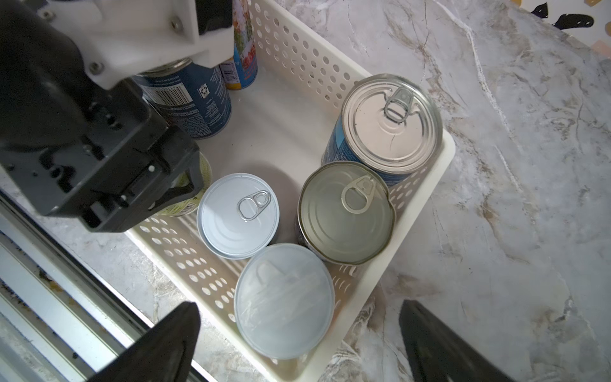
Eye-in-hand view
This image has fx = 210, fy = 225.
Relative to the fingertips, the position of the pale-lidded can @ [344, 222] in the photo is higher.
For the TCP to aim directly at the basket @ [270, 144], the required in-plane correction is 4.2 centimetres left and 1.2 centimetres up.
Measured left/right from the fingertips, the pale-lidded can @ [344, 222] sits 3.1 centimetres right.
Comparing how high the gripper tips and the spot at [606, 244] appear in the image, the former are lower.
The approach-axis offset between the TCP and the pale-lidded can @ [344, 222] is 7.0 centimetres.
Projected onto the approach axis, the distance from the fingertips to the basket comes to 21.5 centimetres.
